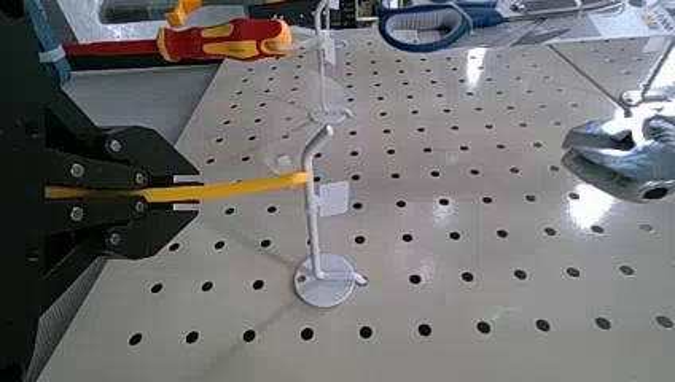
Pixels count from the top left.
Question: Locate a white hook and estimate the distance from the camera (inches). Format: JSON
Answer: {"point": [314, 207], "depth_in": 5.6}

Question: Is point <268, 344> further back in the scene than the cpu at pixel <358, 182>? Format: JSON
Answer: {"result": null}

